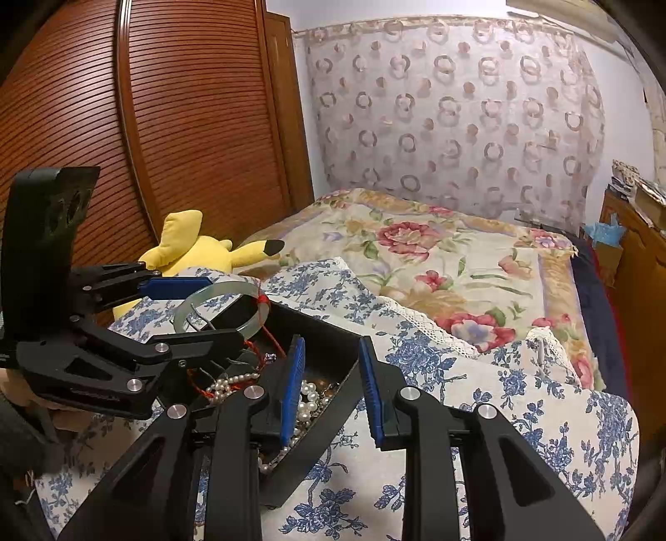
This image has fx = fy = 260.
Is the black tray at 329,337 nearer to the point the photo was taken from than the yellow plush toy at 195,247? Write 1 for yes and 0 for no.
1
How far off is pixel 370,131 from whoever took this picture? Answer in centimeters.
174.1 cm
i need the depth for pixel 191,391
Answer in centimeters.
18.8 cm
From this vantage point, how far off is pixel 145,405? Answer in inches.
3.0 in
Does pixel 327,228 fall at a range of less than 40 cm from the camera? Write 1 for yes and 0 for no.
0
